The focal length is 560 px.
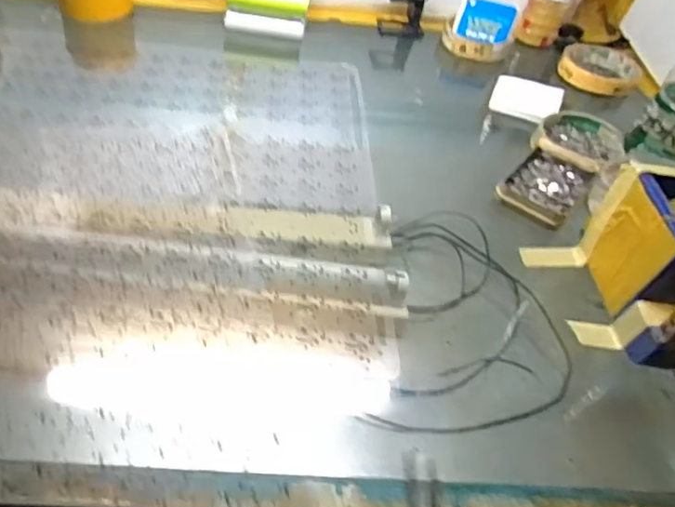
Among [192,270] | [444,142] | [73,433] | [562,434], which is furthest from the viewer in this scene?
[444,142]

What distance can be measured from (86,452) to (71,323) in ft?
0.303

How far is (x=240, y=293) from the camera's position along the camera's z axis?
1.303ft

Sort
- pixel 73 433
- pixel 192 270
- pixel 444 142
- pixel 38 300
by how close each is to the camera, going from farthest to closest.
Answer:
pixel 444 142 → pixel 192 270 → pixel 38 300 → pixel 73 433

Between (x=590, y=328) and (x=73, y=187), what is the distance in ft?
1.362

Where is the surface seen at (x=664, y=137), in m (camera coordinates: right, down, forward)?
(0.240, -0.089, 0.475)

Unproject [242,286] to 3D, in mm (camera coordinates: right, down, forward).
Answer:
(-72, 24, 403)

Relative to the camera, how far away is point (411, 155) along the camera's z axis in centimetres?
81.5

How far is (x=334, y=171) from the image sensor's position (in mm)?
519

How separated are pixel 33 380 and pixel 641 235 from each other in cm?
42.3

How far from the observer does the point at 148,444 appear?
12.09 inches

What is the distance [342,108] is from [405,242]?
0.202 metres

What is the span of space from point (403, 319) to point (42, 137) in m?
0.396

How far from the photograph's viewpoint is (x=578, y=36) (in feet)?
2.707

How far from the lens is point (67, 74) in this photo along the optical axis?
54.6cm

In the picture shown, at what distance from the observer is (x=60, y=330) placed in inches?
13.47

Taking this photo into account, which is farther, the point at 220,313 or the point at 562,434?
the point at 562,434

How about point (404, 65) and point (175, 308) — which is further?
point (404, 65)

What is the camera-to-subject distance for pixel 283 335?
0.382 metres

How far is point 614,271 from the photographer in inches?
18.19

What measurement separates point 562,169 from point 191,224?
0.358 metres

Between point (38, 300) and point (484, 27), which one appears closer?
point (38, 300)

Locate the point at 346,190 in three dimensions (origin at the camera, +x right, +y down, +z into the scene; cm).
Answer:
(0.3, -5.6, 50.4)
